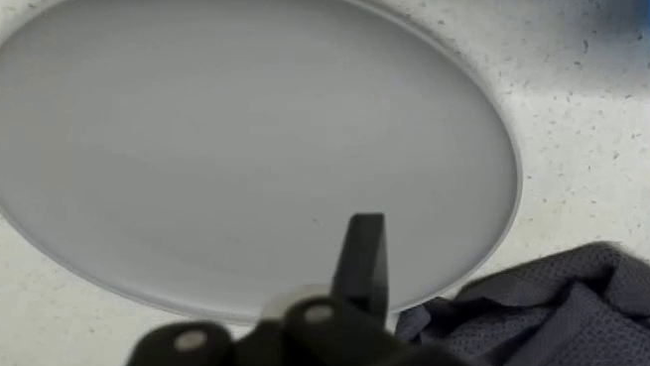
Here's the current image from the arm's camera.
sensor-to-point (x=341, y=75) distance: 13 inches
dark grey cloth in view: Yes
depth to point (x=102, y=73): 13 inches
